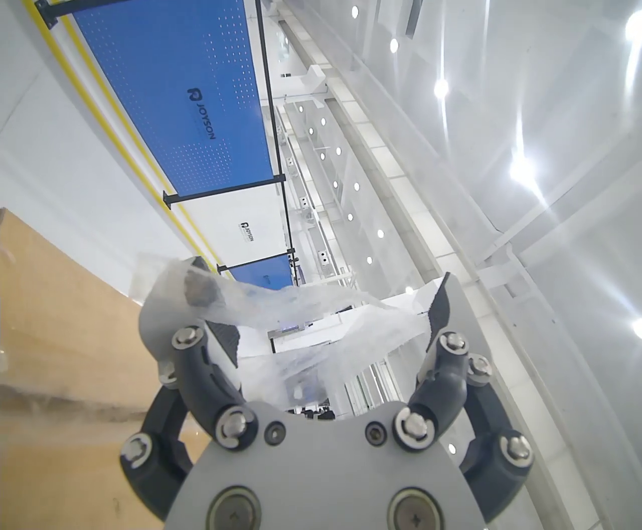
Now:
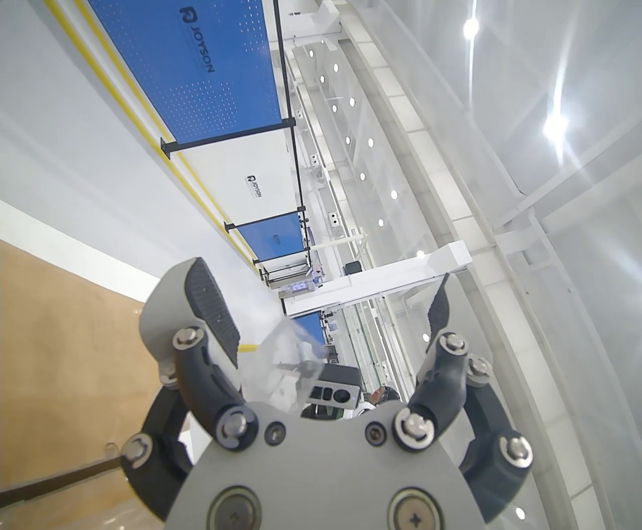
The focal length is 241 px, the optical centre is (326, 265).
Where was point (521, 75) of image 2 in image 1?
[487, 127]
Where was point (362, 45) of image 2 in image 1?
[346, 104]
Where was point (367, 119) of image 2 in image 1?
[352, 166]
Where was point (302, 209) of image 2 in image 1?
[291, 250]
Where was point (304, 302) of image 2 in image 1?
[294, 342]
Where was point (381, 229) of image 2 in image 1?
[369, 266]
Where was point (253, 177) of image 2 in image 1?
[246, 224]
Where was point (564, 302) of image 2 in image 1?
[548, 333]
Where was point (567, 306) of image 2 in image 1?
[552, 336]
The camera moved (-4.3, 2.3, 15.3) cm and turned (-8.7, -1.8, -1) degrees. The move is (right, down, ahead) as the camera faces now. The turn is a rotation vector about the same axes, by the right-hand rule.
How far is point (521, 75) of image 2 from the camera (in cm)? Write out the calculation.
Same point in image 1: (487, 127)
Lens distortion: too large to triangulate
Estimated depth ≈ 368.5 cm
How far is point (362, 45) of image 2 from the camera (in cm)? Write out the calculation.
Same point in image 1: (346, 104)
Lens distortion: too large to triangulate
Estimated depth ≈ 658.1 cm
